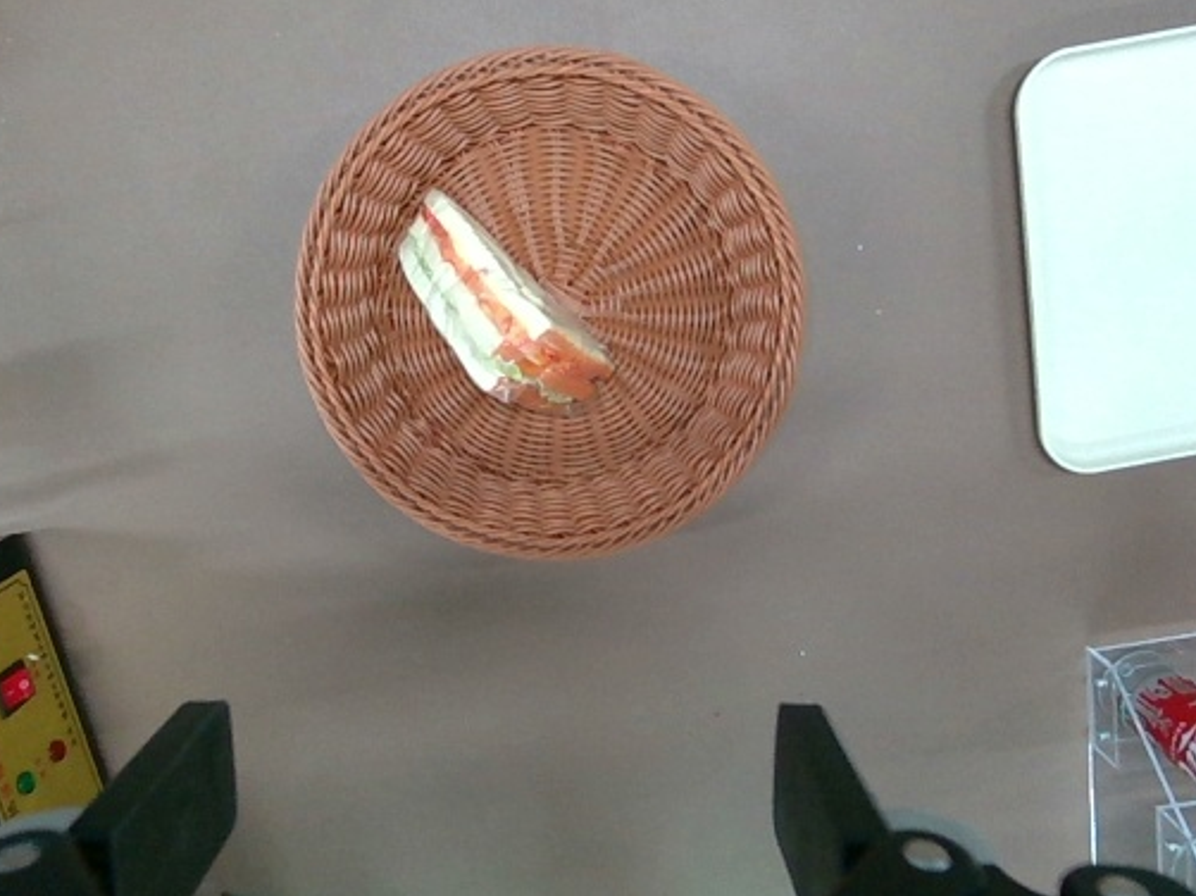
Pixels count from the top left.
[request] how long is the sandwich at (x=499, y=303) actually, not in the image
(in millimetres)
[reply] 137
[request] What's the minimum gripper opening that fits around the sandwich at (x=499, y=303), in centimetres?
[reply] 6
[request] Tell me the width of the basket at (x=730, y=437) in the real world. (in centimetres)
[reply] 29
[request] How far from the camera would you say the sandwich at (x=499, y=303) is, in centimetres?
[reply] 48
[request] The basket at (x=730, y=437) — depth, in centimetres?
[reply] 56
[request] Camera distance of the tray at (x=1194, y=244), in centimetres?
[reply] 58
